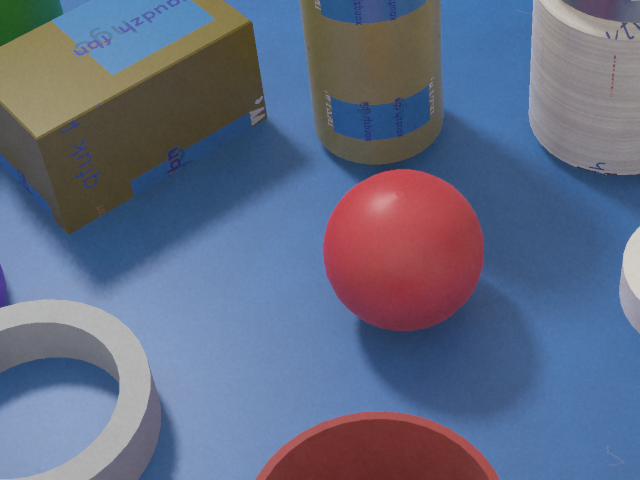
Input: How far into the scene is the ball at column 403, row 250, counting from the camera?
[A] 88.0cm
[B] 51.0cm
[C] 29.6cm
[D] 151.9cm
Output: B
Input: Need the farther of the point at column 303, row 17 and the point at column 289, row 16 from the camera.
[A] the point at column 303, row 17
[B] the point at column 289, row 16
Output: B
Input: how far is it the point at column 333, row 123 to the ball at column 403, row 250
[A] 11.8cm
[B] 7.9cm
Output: A
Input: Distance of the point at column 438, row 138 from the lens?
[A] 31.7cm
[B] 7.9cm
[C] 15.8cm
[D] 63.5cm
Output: D
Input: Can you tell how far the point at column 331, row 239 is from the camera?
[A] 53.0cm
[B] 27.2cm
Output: A
